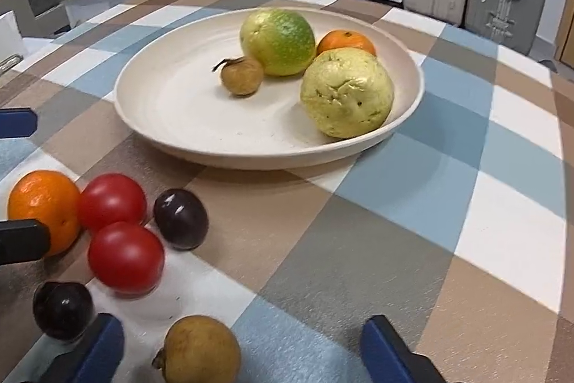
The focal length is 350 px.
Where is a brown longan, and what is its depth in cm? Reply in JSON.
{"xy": [200, 364], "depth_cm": 10.0}
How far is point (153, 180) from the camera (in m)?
0.18
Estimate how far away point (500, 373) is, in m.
0.10
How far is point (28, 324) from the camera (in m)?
0.14
